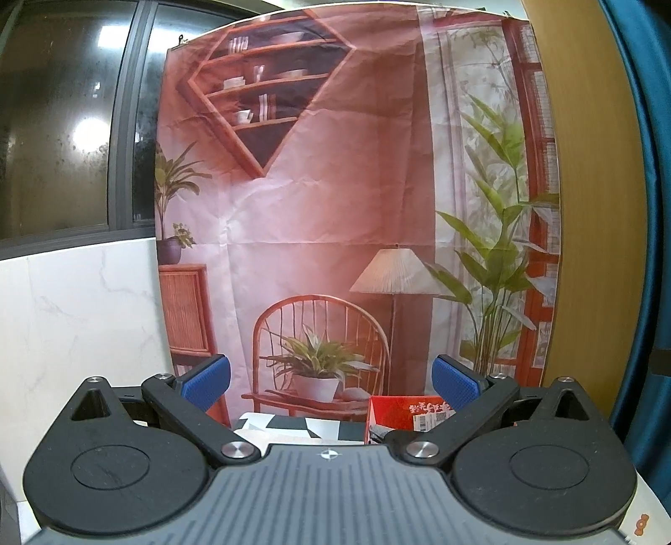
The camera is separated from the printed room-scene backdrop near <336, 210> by 31.8 inches.
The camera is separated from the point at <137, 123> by 41.7 inches.
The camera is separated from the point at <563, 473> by 1.6 inches.
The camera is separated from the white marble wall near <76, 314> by 33.6 inches.
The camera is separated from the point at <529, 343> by 29.9 inches.
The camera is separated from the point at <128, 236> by 41.7 inches.
